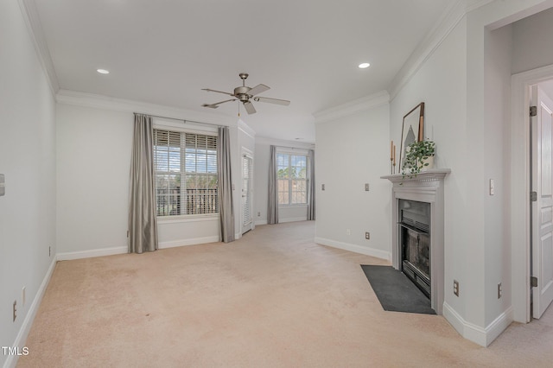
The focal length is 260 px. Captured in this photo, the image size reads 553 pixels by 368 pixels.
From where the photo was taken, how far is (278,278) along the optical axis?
3430mm

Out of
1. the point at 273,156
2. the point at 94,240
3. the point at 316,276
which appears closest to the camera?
the point at 316,276

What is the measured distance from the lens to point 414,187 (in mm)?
2949

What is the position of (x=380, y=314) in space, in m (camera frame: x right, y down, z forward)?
(0.98, 1.22, 2.48)

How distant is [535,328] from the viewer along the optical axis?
2.20 meters

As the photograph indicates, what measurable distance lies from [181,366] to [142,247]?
3424 mm

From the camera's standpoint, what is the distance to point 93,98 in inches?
174

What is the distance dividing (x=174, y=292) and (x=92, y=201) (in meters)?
2.60

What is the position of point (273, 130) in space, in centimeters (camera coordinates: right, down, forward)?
(-8, -143, 702)

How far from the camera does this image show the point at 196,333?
217cm

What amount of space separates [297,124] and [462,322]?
5.06m

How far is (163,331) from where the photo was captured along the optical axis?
7.22ft

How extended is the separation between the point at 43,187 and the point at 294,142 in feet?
22.2

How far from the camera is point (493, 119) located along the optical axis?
209cm

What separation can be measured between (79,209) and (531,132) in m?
5.89

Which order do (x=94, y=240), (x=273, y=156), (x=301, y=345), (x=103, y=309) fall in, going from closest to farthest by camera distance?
(x=301, y=345), (x=103, y=309), (x=94, y=240), (x=273, y=156)

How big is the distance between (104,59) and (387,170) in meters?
4.23

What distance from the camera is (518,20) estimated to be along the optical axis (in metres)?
2.11

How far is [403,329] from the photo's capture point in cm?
222

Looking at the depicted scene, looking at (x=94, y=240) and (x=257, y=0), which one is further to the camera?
(x=94, y=240)

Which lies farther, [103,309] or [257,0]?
[103,309]

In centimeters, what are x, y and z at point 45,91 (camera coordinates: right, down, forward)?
(-283, -114, 324)

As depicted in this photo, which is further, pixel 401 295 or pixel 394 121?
pixel 394 121
